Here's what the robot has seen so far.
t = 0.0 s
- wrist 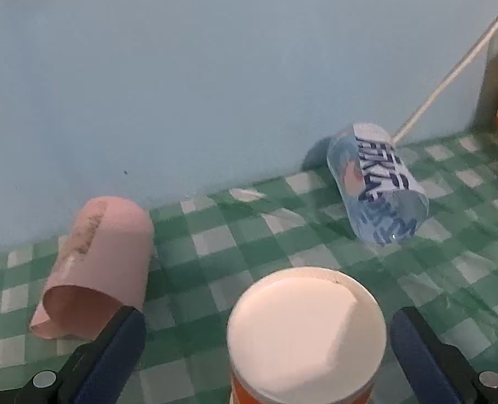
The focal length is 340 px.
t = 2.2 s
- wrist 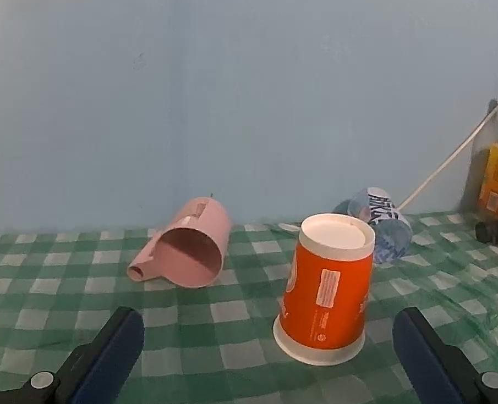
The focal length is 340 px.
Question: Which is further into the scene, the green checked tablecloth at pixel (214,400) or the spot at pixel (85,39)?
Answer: the spot at pixel (85,39)

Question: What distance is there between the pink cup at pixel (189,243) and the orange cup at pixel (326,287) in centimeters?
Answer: ~20.1 cm

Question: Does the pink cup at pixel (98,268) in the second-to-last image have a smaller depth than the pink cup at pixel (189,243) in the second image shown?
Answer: yes

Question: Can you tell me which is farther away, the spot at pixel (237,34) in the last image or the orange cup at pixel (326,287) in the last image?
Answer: the spot at pixel (237,34) in the last image

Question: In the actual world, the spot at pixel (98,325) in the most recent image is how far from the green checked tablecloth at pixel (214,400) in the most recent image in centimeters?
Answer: ~14.0 cm

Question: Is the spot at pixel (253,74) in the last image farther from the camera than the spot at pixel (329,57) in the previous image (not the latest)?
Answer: yes

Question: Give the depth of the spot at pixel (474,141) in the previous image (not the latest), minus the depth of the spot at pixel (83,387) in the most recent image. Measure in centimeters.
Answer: 33.3 cm

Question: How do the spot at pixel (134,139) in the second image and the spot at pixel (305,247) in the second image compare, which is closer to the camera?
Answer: the spot at pixel (305,247) in the second image

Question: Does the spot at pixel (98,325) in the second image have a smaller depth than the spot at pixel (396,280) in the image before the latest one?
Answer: no

